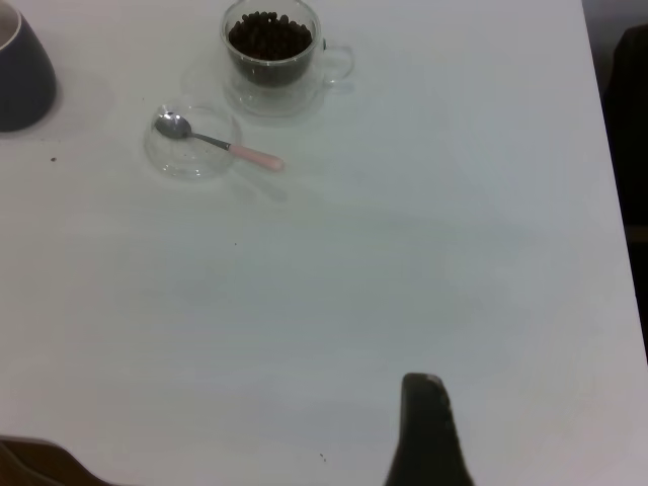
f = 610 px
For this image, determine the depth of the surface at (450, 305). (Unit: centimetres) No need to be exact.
51 centimetres
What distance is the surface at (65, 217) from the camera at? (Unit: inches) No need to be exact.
21 inches
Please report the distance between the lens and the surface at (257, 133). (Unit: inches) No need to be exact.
23 inches
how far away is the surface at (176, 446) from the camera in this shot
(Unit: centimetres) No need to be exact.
44 centimetres
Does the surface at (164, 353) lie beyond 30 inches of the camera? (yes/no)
No
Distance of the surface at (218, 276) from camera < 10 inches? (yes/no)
No
